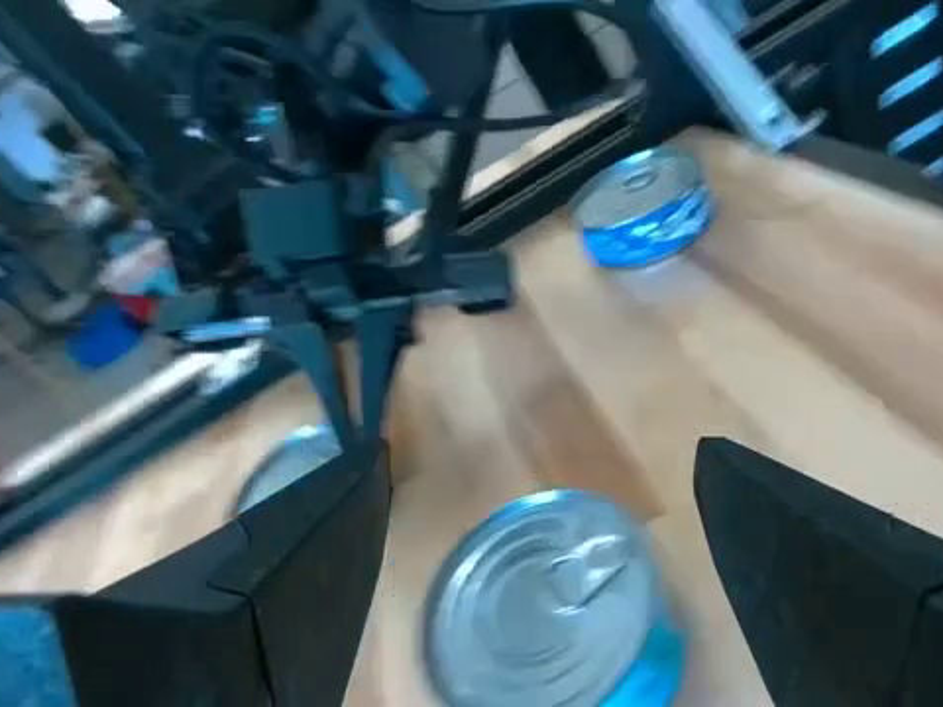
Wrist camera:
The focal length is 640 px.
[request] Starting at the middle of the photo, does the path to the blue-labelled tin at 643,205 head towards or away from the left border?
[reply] away from
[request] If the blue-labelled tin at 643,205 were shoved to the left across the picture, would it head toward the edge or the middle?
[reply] the middle
